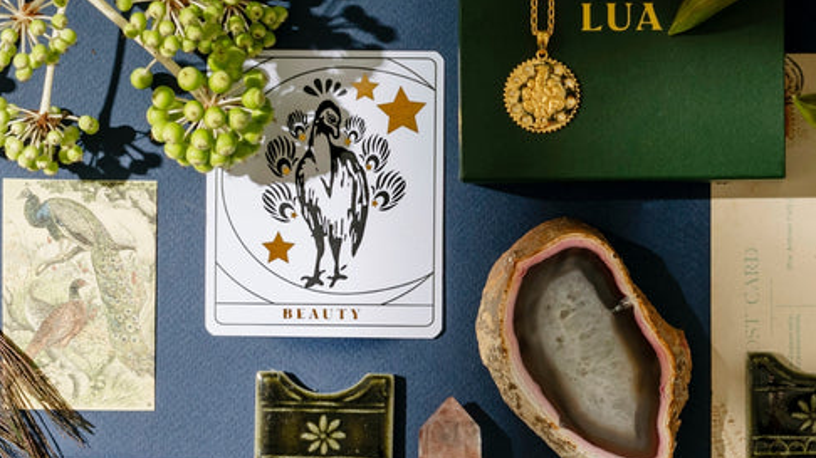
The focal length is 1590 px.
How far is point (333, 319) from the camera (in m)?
0.51
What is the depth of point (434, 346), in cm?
51.0
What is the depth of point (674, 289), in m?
0.51
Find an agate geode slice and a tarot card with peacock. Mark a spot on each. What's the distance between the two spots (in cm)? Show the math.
Agate geode slice: at (585, 356), depth ~ 49.7 cm
Tarot card with peacock: at (334, 203), depth ~ 50.8 cm
Gap in the image plane ~ 9.2 cm
Depth gap = 50.8 - 49.7 = 1.1 cm
Total distance = sqrt(gap in the image plane**2 + depth gap**2) = sqrt(9.2**2 + 1.1**2) = 9.3 cm
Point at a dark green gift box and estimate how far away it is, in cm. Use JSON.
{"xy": [617, 34], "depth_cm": 49.1}
